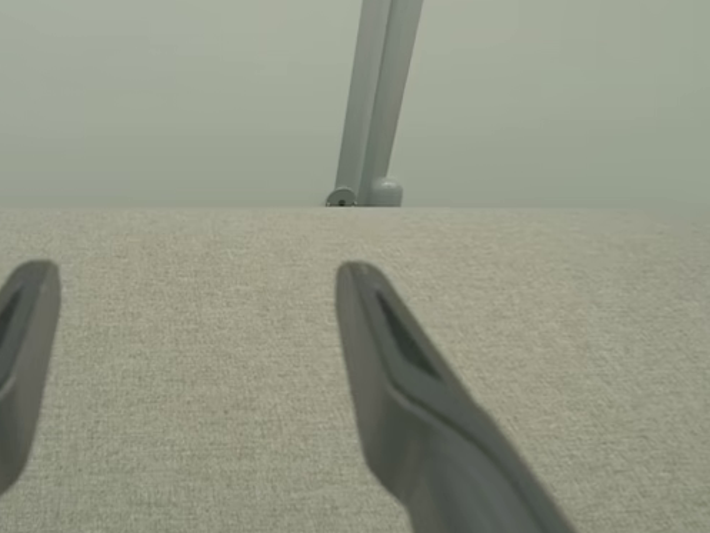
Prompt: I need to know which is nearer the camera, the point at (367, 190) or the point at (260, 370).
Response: point at (260, 370)

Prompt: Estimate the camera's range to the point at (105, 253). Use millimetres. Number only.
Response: 414

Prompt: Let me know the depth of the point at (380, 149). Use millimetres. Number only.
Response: 858

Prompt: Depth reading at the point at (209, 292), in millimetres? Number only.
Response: 391

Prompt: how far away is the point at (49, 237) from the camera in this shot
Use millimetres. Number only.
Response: 423

